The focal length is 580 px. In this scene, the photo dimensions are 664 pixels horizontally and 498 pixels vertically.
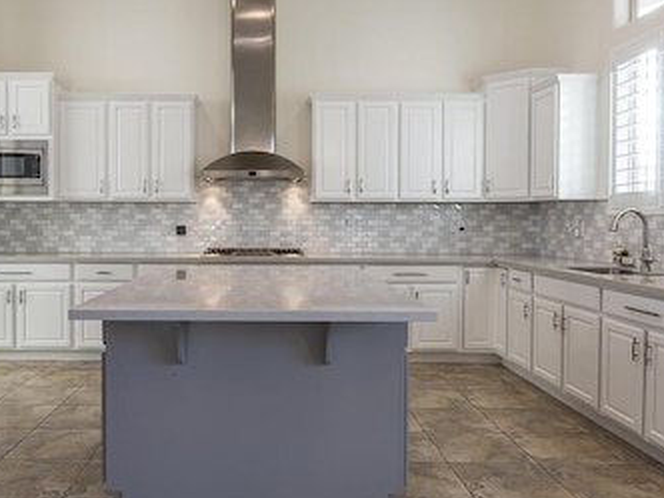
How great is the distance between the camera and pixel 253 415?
94.6 inches

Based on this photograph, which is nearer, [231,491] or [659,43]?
[231,491]

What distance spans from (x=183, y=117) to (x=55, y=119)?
3.57ft

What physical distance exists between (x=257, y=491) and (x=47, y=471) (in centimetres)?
114

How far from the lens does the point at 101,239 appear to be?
204 inches

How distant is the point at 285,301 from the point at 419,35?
4.12m

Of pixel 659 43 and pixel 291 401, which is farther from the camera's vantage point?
pixel 659 43

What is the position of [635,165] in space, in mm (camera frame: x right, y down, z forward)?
(2013, -580, 4316)

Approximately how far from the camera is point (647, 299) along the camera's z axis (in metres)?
3.20

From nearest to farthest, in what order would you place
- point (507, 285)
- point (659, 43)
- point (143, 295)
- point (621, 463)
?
point (143, 295) → point (621, 463) → point (659, 43) → point (507, 285)

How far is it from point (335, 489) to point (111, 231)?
361 cm

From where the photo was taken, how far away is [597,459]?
3341 millimetres

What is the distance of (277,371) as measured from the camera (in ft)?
7.91

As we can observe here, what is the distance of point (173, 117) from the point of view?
4.91 metres

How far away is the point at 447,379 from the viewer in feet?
15.7

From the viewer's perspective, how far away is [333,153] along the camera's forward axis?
16.9 feet

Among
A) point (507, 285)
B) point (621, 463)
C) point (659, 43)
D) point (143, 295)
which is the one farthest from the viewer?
point (507, 285)

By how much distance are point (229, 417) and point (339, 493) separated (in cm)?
55

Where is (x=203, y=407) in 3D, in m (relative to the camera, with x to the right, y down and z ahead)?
(-0.54, 0.65, 2.37)

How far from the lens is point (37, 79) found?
15.0ft

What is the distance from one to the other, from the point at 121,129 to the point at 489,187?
10.6 feet

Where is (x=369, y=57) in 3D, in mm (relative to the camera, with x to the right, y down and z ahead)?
(311, -1796, 5499)

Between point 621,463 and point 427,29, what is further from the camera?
point 427,29
